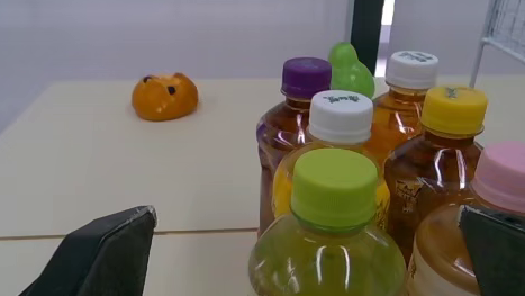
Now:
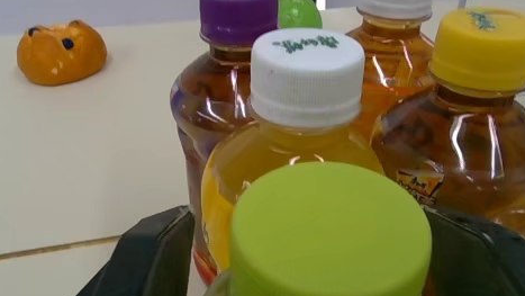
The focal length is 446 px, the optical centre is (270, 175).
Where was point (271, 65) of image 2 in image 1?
[320, 108]
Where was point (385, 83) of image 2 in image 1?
[402, 130]
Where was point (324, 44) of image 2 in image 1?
[351, 99]
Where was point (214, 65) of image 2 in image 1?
[287, 111]
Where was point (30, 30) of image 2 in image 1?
[145, 78]
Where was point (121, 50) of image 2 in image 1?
[210, 98]
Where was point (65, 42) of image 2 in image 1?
[170, 88]
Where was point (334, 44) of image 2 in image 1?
[356, 100]
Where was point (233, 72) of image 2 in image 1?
[299, 115]
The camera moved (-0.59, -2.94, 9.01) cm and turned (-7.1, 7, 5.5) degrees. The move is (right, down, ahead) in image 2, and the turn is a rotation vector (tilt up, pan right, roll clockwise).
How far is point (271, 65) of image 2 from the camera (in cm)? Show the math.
Match in image 1: (320, 108)
Lens distortion: small
Corrected for the turn = (320, 108) rotated by (7.1, -7, -5.5) degrees = (256, 49)
Disparity in y = 49 - 65 = -16 px
Pixels from centre = 49 - 175 = -126 px
Depth = (focal length × move down - pixels from centre × move ahead) / disparity = (446 × (-2.94) - (-126) × 9.01) / (-16) = (-1311.24 - (-1135.26)) / (-16) = -175.98 / (-16) = 11.0 cm
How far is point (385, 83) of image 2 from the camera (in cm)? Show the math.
Match in image 1: (402, 130)
Lens distortion: small
Corrected for the turn = (402, 130) rotated by (7.1, -7, -5.5) degrees = (339, 65)
Disparity in x = 339 - 385 = -46 px
Pixels from centre = 339 - 270 = 69 px
Depth = (focal length × move right - pixels from centre × move ahead) / disparity = (446 × (-0.59) - 69 × 9.01) / (-46) = (-263.14 - 621.69) / (-46) = -884.83 / (-46) = 19.2 cm
